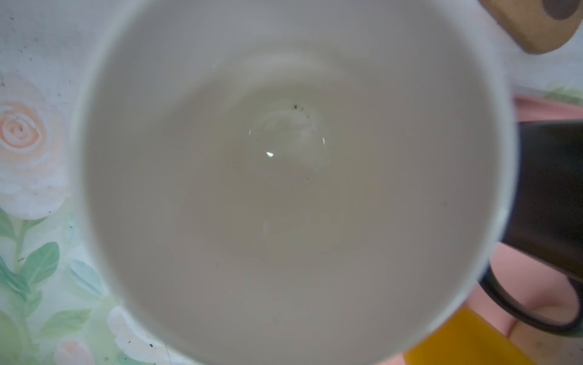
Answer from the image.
(1) Which is at a greater distance from the camera, the surface at (76, 330) or the surface at (86, 19)? Reply in plain English.
Solution: Between the surface at (76, 330) and the surface at (86, 19), the one lying at greater depth is the surface at (76, 330).
(2) Is it the case that the surface at (58, 89) is closer to the camera than the surface at (65, 295)? Reply YES or NO.
Solution: YES
(3) Depth of the surface at (507, 27) from the viewer? Reply in plain English.
Solution: The surface at (507, 27) appears at a camera distance of 15.2 centimetres.
(4) I want to know how far the surface at (48, 58) is from the camera. Reply in plain English.
Solution: Measured from the camera, the surface at (48, 58) is 14.1 centimetres away.
(5) If I'm looking through this camera, how far away is the surface at (510, 31)? Reply in plain English.
Solution: In this image, the depth of the surface at (510, 31) is roughly 15.3 centimetres.
(6) What distance separates the surface at (510, 31) from the surface at (58, 89)? Reply in plain English.
Solution: In the real scene, the surface at (510, 31) and the surface at (58, 89) are separated by 33.3 centimetres, point to point.
